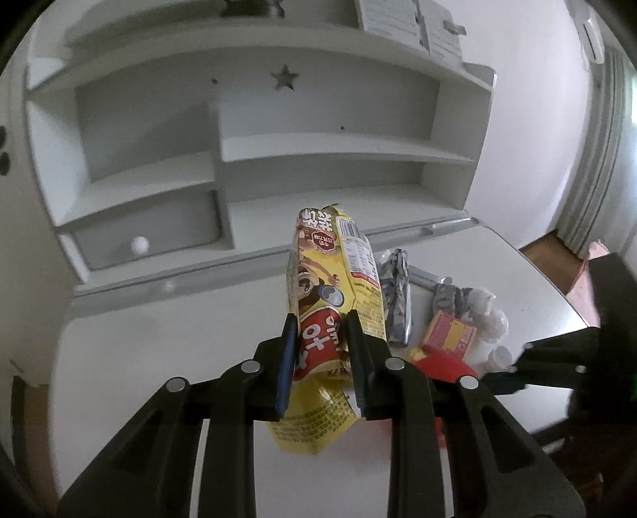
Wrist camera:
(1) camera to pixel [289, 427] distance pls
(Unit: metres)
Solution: 0.094 m
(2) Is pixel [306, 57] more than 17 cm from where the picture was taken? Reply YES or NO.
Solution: YES
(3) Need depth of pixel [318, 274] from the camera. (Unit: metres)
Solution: 0.136 m
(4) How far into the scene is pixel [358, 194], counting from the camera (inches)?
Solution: 19.3 in
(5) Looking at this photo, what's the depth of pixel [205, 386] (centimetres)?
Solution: 7.1 cm
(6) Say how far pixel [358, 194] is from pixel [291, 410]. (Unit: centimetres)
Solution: 45.4 cm
